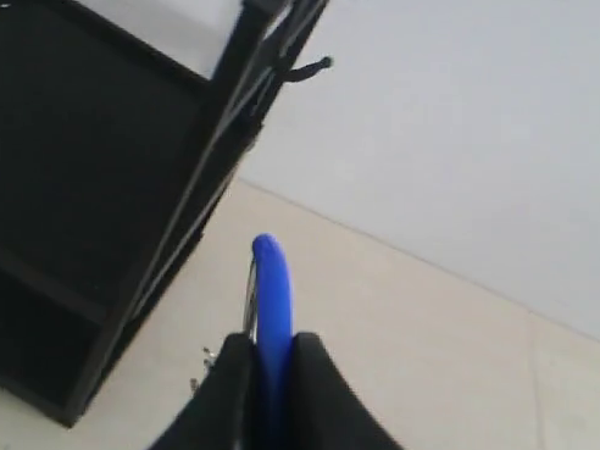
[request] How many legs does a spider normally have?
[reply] Eight legs.
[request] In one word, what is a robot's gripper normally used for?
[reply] Grasping
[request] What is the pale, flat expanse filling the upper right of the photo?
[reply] It appears to be a wall.
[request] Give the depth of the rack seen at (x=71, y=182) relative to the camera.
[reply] About 390 millimeters.
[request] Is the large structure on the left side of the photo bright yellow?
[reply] No, it is black.
